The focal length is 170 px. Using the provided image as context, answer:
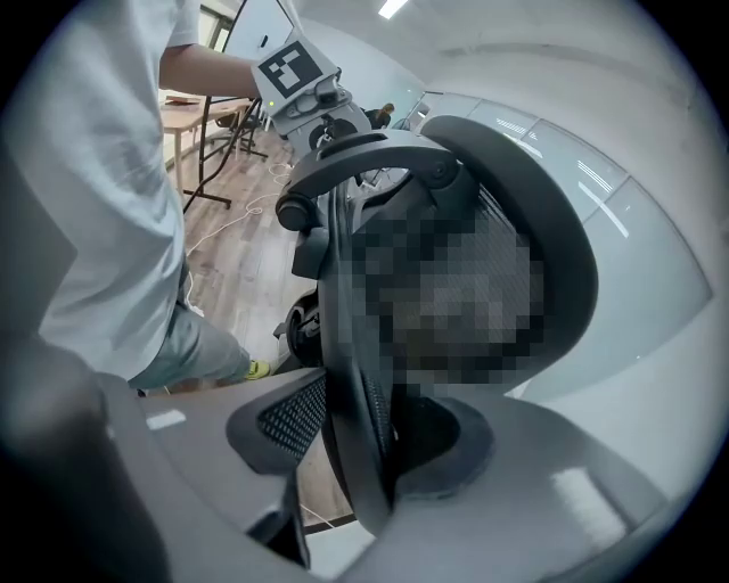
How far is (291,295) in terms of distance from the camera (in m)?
1.38

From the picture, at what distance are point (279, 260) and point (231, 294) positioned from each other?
535 mm

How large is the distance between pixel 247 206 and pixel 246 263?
0.82m

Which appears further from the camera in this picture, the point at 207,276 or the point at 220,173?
the point at 220,173

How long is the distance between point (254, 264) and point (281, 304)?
44.0cm

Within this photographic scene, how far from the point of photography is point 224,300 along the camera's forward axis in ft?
3.51

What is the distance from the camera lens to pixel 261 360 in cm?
101.0

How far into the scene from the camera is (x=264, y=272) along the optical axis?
135.7cm

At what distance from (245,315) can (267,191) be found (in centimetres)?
169.8

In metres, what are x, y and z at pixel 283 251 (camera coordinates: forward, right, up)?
(1.570, -0.784, 0.363)

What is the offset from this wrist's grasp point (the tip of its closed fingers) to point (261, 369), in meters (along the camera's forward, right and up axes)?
(0.829, -0.636, -0.459)

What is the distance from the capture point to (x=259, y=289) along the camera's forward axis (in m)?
1.25

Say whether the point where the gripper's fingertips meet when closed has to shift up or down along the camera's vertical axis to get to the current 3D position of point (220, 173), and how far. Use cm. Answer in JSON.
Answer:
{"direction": "up", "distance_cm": 157.2}

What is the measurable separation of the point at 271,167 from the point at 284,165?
0.957 feet

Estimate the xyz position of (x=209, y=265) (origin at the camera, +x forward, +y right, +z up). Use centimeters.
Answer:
(110.8, -124.2, 18.1)

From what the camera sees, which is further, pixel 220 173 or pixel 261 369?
pixel 220 173

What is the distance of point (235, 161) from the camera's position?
6.204 ft

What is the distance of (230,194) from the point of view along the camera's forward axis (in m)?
1.56

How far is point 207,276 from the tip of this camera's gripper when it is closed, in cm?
154.5

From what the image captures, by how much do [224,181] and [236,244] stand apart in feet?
3.74

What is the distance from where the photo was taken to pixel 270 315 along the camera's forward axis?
47.55 inches

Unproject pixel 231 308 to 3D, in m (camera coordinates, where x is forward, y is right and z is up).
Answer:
(1.073, -0.958, -0.143)

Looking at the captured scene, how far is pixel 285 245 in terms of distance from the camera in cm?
161.7
